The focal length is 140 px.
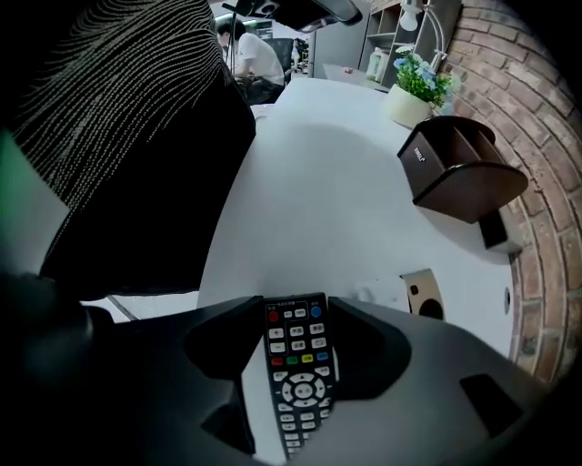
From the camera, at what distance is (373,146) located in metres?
0.19

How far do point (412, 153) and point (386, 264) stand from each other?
6.61 inches

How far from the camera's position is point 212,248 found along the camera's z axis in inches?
5.31

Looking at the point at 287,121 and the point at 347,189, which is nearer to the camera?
the point at 347,189

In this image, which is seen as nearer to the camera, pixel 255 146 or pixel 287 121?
pixel 255 146

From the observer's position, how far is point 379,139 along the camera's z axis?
0.654 ft

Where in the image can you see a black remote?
[296,364]

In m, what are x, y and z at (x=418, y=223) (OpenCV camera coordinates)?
(0.155, -0.010, 0.138)

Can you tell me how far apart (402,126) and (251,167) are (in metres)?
0.36

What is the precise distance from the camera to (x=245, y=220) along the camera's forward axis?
0.14m

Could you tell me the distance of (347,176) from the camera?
0.16m

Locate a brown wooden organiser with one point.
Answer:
[458, 167]

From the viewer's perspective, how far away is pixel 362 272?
0.396 feet

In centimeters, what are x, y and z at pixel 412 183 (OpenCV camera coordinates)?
(16.4, -6.8, 15.2)

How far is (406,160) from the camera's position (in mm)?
164

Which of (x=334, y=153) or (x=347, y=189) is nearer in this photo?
(x=347, y=189)

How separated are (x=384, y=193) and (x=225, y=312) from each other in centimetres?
19.8

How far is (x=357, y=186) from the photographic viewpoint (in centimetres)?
15.8
